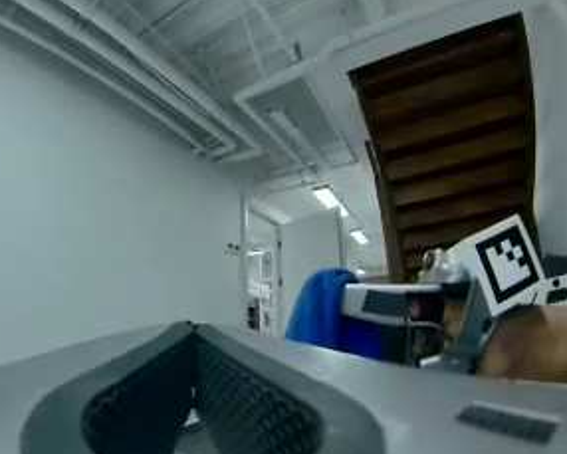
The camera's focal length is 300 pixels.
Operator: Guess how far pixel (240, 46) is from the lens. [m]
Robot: Around 1.82 m
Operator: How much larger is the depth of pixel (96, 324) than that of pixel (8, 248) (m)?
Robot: Around 0.40 m
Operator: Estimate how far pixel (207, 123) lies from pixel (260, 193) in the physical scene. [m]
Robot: Around 1.49 m
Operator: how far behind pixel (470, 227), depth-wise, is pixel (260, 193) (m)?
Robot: Around 0.85 m
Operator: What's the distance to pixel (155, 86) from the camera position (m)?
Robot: Around 1.59 m
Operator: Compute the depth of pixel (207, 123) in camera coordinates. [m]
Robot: Around 2.06 m
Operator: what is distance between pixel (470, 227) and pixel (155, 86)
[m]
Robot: Around 2.77 m
